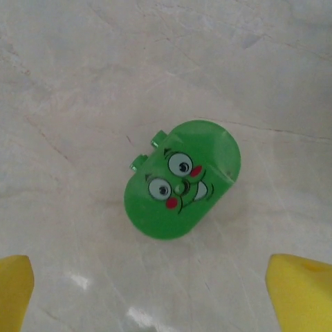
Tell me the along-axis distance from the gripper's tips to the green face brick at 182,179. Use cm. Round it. Roughly 4 centimetres
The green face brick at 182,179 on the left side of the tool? No
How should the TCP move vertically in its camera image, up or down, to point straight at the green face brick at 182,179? Up
